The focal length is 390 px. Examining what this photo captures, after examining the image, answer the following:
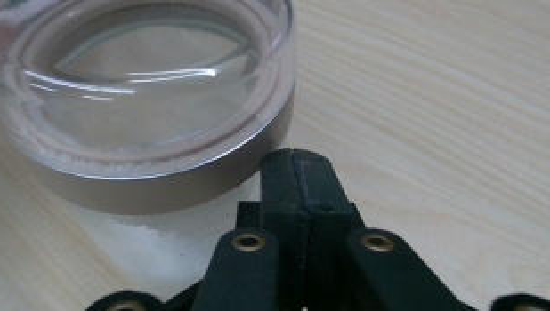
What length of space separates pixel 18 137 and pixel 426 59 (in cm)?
23.2

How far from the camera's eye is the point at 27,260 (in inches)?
6.32

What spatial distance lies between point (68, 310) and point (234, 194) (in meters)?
0.08

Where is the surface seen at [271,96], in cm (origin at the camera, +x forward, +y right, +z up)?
(11.9, -0.1, 1.8)

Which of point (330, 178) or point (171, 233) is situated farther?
point (171, 233)

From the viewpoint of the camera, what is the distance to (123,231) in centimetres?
17.1

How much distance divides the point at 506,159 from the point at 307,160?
0.480 feet

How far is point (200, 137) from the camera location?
0.10 metres

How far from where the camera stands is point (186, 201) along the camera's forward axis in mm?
107

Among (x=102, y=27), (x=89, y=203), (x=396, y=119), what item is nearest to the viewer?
(x=89, y=203)

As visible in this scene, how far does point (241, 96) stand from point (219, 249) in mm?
57

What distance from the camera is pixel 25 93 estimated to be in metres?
0.10

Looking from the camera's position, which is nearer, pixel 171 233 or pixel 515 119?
pixel 171 233

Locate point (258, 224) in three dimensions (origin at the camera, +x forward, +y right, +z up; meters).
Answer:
(0.089, -0.004, -0.016)

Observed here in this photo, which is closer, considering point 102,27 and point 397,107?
point 102,27

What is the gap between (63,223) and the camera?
0.563 feet

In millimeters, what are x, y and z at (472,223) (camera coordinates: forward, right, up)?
(183, 92, -31)

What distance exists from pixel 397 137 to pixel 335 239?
0.14 metres

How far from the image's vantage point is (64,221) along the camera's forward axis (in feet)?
0.56

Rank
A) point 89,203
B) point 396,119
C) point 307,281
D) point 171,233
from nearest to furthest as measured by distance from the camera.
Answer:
point 307,281 < point 89,203 < point 171,233 < point 396,119

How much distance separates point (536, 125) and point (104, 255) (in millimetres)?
236

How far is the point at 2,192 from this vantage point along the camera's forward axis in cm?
17.9

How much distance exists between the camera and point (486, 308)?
0.16 metres
